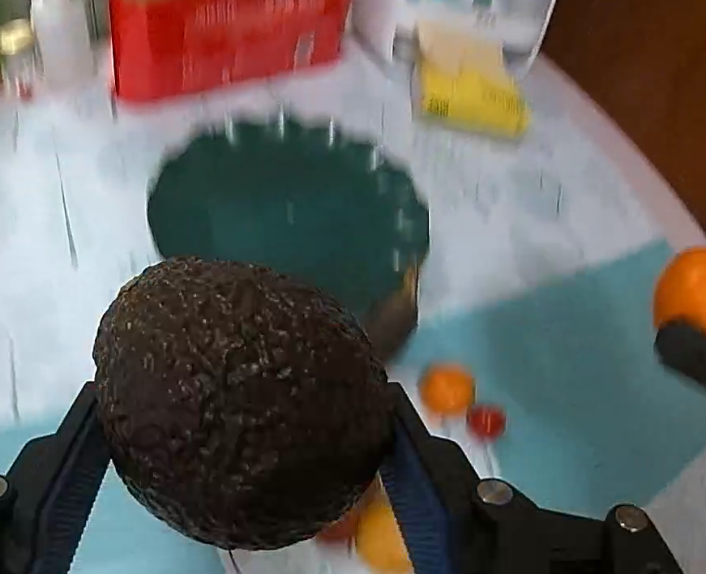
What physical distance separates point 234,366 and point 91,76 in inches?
22.50

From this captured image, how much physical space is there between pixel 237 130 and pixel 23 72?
29.4 centimetres

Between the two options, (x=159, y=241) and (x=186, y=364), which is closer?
(x=186, y=364)

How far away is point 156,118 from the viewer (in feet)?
1.560

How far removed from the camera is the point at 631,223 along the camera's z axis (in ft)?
1.800

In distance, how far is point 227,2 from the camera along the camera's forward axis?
415mm

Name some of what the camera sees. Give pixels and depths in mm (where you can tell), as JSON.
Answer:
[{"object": "dark bumpy avocado", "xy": [239, 406], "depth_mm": 78}, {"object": "red box", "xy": [231, 17], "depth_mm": 435}, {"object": "tangerine", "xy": [703, 294]}, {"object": "dark green scalloped plate", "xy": [292, 212], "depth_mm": 428}, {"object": "yellow fruit", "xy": [381, 540], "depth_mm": 260}, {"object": "yellow tissue pack", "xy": [470, 94], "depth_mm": 522}]

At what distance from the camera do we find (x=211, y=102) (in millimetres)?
507

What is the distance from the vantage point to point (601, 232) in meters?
0.522

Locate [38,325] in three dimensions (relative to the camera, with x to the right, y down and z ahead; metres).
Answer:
(-0.233, 0.032, 0.320)

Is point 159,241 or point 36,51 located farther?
point 36,51

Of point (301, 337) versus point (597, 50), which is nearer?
point (301, 337)

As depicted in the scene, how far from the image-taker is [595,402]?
0.394 metres

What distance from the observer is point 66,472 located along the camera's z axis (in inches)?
2.76

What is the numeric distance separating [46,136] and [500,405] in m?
0.503

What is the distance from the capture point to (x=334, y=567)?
0.281 metres

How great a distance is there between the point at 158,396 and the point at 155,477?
0.015 meters

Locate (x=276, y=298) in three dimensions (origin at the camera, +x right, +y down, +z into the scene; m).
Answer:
(-0.014, 0.002, 0.092)
